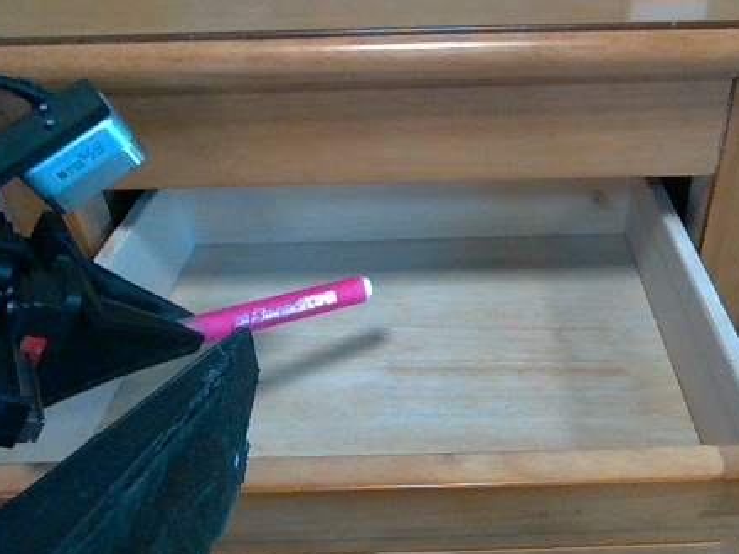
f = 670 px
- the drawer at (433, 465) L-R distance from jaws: 0.8 inches to the left.
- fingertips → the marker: 10.8 inches.
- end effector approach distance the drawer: 3.1 inches.
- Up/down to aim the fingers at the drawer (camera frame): Down.
